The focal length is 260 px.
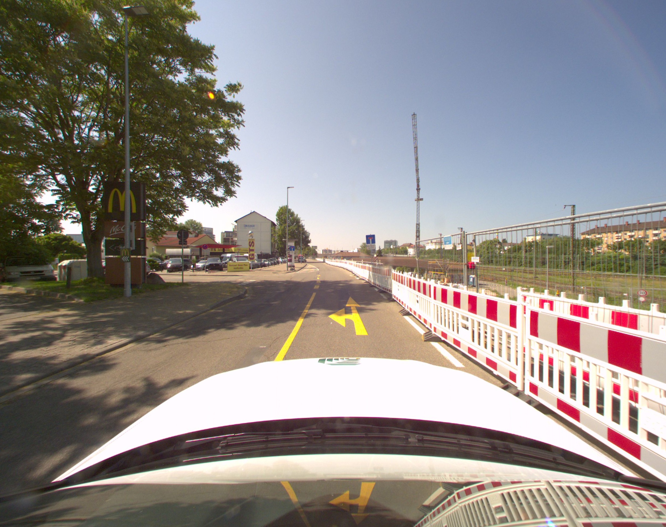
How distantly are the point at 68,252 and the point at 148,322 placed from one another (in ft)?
187

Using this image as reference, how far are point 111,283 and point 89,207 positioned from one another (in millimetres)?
3294

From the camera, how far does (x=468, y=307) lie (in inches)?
150

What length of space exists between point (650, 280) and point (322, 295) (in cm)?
10179

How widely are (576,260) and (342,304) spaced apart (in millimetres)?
51965

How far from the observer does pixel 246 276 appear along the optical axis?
23.8 metres

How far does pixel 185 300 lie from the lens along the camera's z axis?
9.24 m

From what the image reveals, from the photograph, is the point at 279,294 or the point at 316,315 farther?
the point at 279,294

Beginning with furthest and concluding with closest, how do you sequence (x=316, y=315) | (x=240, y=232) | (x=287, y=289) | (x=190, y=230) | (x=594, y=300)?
(x=240, y=232)
(x=594, y=300)
(x=190, y=230)
(x=287, y=289)
(x=316, y=315)

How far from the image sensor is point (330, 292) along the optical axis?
1174cm

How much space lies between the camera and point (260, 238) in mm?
78407

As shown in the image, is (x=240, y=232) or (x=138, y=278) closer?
(x=138, y=278)

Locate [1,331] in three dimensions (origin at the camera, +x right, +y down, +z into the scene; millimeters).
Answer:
(-6614, 1337, 5273)

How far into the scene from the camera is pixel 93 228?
37.1 ft

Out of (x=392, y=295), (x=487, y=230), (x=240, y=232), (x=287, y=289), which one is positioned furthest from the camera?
(x=240, y=232)

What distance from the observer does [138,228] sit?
1068 centimetres

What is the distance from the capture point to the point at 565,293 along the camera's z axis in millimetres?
41470

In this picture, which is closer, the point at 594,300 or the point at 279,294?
the point at 279,294

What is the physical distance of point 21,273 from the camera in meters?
14.4

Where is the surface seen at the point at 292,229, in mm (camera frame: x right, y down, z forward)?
(-12025, -9965, 76461)

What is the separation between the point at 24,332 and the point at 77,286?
23.4ft

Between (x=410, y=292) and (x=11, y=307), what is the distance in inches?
442

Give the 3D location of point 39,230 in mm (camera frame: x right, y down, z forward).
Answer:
(-17673, -1996, 15795)
